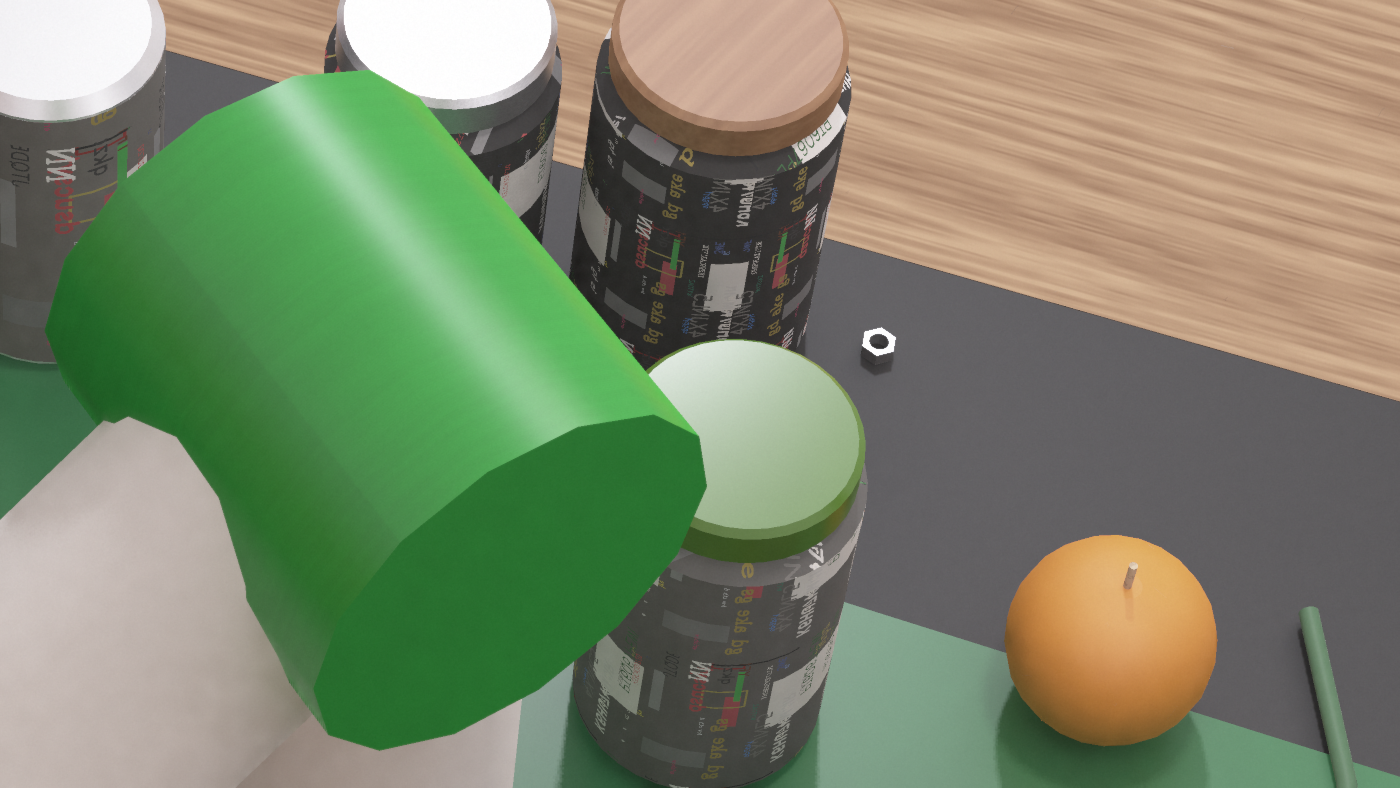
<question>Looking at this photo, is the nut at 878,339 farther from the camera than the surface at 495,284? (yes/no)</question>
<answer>yes</answer>
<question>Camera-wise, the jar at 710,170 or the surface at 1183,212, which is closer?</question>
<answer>jar at 710,170</answer>
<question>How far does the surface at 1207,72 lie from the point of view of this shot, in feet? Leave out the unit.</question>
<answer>8.7</answer>
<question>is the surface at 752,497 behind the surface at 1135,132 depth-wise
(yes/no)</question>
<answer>no</answer>
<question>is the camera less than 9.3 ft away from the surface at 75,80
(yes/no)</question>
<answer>yes</answer>
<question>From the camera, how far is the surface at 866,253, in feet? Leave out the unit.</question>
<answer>4.9</answer>
